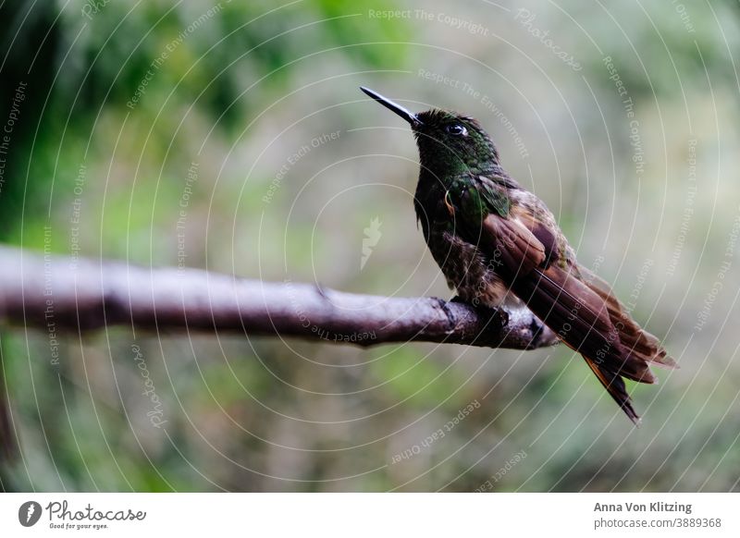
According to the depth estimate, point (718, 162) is 0.37 m from the camera.
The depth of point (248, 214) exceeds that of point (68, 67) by 0.09 m.
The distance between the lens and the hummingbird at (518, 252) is 0.30 m.
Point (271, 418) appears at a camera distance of 0.45 m.
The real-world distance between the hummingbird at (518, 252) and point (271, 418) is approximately 0.18 m.
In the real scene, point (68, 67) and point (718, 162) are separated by 0.21 m, point to point.
